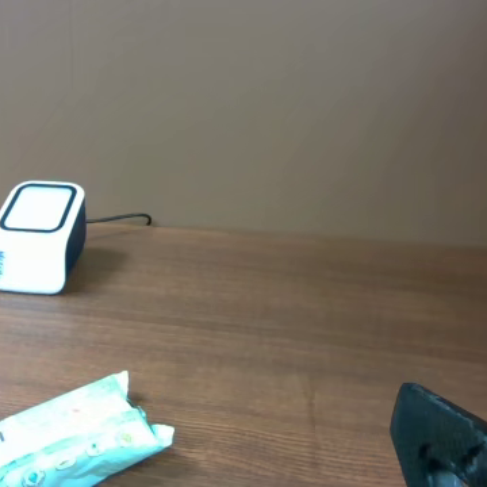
Please say if the white barcode scanner is on the left or right of the tool.

left

In the left-right direction, how far is the wipes packet from the fingers? [centimetres] No need to be exact.

6 to the left

How far does the white barcode scanner lie from the point of view of this shot? [centimetres] No need to be exact.

45

How far should the end effector advance along its axis to be level with the wipes packet? [centimetres] No need to be exact.

12

